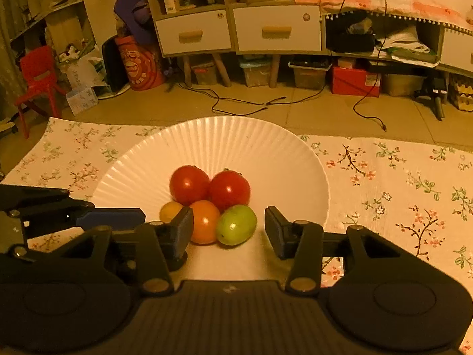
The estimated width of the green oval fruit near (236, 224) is 1.3 inches.
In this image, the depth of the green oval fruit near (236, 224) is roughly 6.8 inches.
